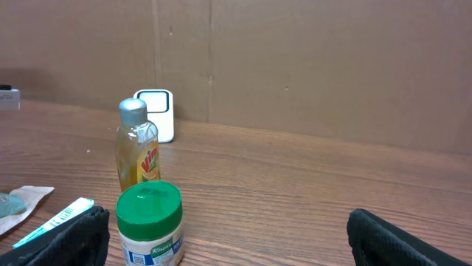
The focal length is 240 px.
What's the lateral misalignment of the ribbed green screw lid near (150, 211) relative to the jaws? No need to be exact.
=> 0.08m to the left.
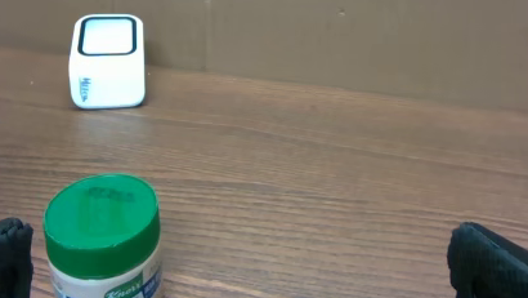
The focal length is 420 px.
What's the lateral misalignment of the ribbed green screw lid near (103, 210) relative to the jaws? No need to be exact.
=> 0.09m to the left.
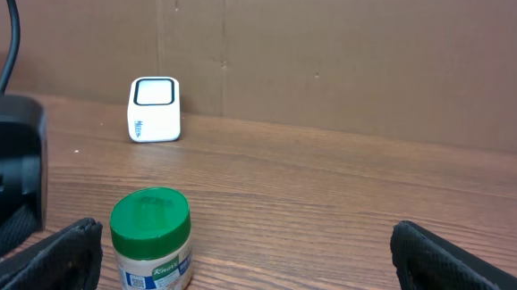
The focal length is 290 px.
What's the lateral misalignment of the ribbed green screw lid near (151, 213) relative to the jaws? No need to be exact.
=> 0.09m to the left.
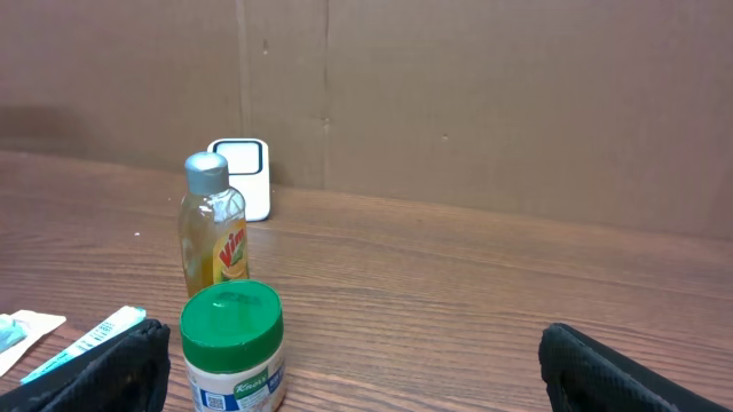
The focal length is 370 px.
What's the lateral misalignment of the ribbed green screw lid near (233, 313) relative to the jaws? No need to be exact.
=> 0.09m to the left.
